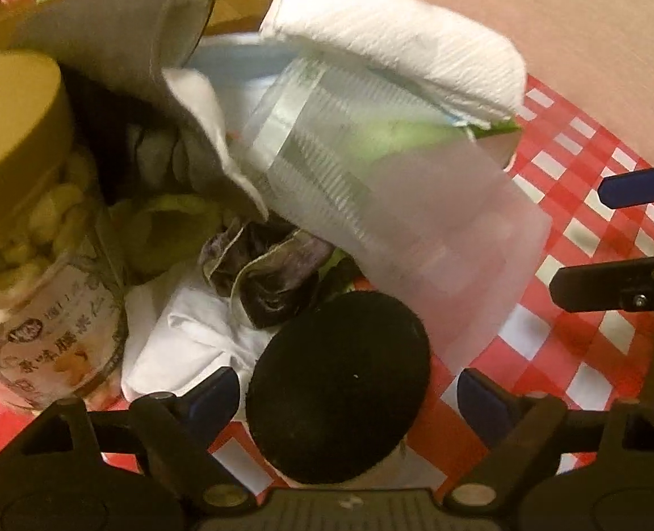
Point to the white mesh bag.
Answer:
(407, 219)

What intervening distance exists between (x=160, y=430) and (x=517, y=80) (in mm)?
189

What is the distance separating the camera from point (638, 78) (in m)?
0.316

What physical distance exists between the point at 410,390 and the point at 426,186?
0.083 m

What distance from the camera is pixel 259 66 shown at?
0.530ft

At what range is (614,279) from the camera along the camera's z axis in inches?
4.87

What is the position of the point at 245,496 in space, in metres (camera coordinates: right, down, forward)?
(-0.014, 0.037, 0.060)

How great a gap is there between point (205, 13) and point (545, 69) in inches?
15.90

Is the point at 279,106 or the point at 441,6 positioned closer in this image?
the point at 279,106

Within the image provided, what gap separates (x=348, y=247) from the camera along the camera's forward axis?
15.9 cm

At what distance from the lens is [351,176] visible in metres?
0.159

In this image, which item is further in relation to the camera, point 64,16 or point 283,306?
point 283,306

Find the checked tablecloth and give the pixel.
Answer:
[577, 264]

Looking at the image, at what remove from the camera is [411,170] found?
168 millimetres

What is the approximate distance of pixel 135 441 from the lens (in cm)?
8.5

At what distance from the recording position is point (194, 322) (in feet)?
0.543

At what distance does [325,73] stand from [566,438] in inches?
5.86

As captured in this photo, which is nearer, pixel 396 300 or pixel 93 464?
pixel 93 464

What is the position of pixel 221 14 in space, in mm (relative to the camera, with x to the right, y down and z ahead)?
(-119, -273, 393)
